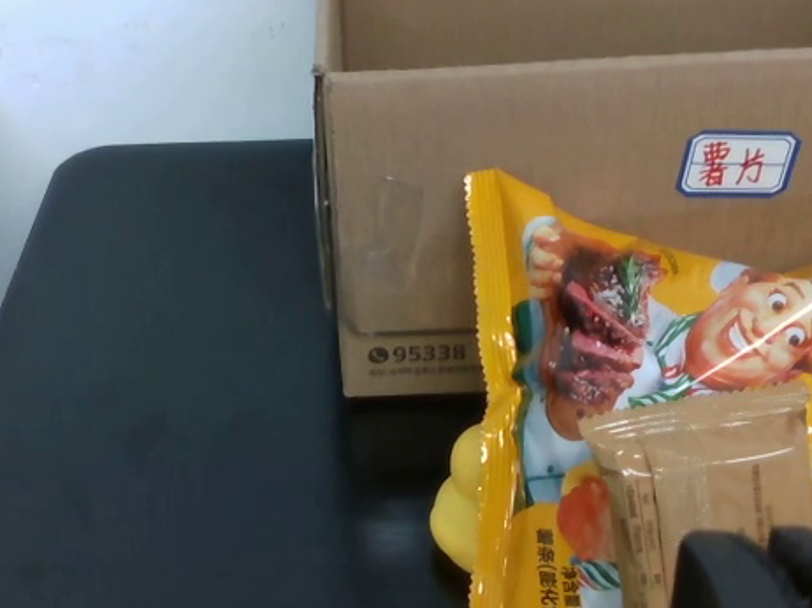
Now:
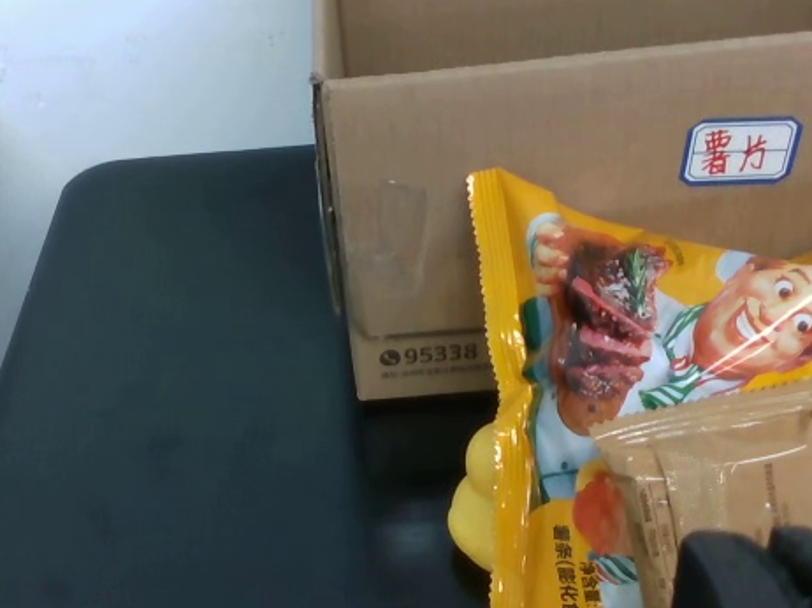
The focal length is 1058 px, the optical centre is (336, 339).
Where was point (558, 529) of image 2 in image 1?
[541, 533]
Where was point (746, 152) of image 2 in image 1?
[743, 164]
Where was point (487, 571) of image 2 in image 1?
[468, 573]
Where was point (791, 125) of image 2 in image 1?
[790, 140]
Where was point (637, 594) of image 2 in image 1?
[618, 600]
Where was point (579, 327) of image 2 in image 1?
[571, 331]
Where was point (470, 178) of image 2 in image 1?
[467, 178]
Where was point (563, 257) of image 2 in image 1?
[558, 261]
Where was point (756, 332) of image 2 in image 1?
[748, 344]
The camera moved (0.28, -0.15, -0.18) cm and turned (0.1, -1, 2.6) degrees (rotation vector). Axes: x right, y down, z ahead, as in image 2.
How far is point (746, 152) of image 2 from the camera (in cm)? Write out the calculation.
Same point in image 1: (743, 164)
Lens distortion: small
With the camera's turn undone = (743, 164) rotated by (-0.1, 1, -2.6) degrees = (756, 146)
Disparity in x = 756 − 746 = 10 px
Pixels from centre = 756 − 336 = 420 px
Depth = (focal length × move right − pixels from centre × move ahead) / disparity = (1058 × 0.28 − 420 × (-0.18)) / 10 = (296.24 − (-75.6)) / 10 = 371.84 / 10 = 37.2 cm
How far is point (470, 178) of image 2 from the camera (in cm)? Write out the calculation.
Same point in image 1: (467, 178)
Lens distortion: small
With the camera's turn undone = (467, 178) rotated by (-0.1, 1, -2.6) degrees = (478, 173)
Disparity in x = 478 − 470 = 8 px, too small to triangulate
Depth by eye ≈ 37.0 cm
